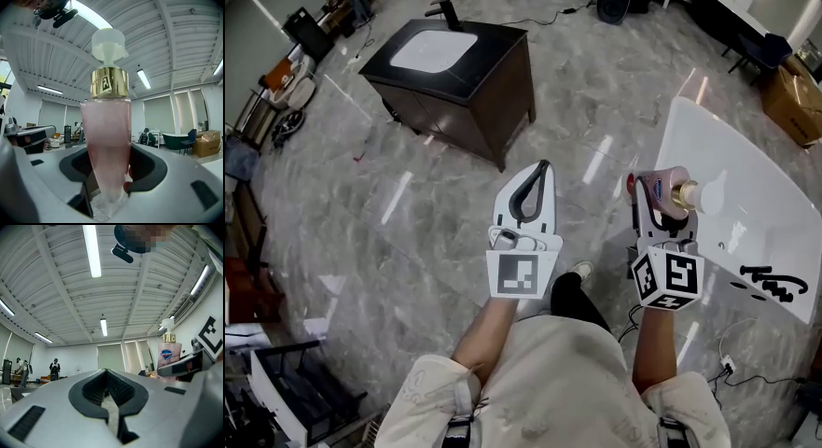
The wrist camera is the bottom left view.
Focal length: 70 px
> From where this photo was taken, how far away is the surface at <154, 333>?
4.31 meters
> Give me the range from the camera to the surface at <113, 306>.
2.06 meters
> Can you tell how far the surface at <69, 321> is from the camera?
2.32 meters
